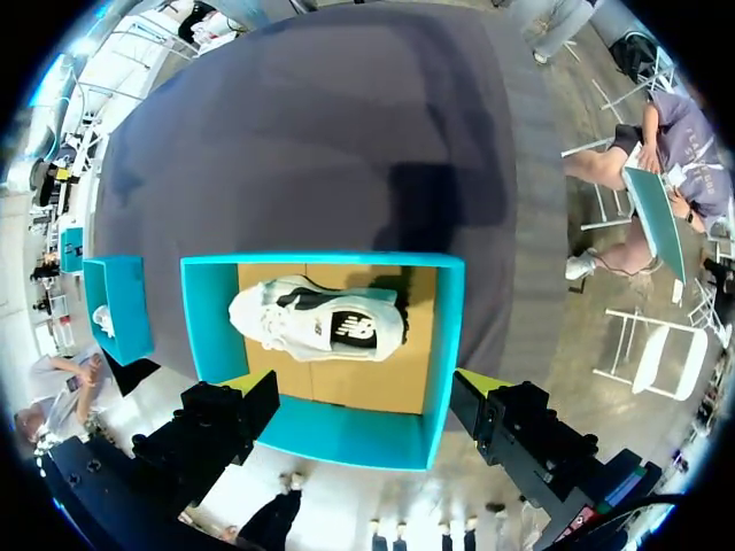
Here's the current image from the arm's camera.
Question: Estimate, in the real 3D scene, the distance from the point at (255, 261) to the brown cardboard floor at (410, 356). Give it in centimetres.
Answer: Looks like 27.7 centimetres.

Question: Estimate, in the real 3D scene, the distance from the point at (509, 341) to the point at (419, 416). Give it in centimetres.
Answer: Looks like 21.0 centimetres.

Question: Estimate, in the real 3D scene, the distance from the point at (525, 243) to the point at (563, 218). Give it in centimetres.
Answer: Looks like 10.1 centimetres.

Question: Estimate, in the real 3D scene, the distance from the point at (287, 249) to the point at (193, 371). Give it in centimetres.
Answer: Looks like 44.6 centimetres.

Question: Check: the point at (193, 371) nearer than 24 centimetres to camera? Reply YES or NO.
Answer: NO

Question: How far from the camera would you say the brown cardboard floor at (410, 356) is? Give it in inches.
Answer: Estimated at 15.0 inches.

